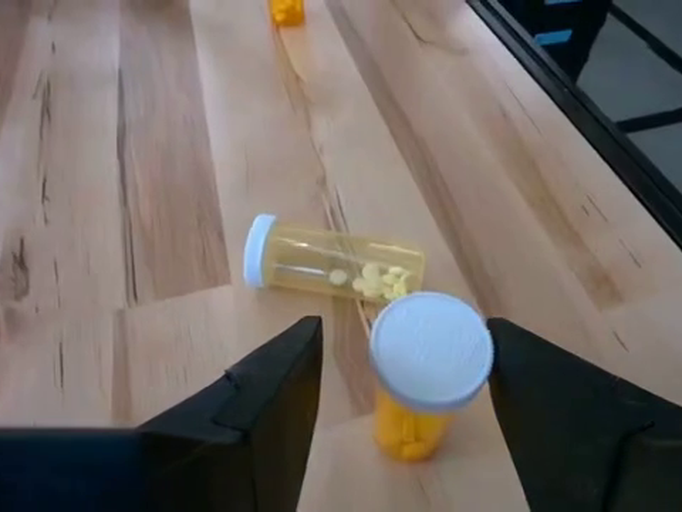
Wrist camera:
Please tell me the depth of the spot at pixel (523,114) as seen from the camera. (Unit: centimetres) From where the picture was taken, the spot at pixel (523,114) is about 23.9 cm away.
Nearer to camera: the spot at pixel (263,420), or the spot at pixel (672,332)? In the depth comparison of the spot at pixel (263,420) and the spot at pixel (672,332), the closer one is the spot at pixel (263,420).
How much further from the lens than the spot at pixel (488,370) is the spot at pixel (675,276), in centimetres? The spot at pixel (675,276) sits deeper in the scene than the spot at pixel (488,370), by 8.6 cm.
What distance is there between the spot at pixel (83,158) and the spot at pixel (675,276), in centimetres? The spot at pixel (675,276) lies at a distance from the spot at pixel (83,158) of about 27.0 cm.
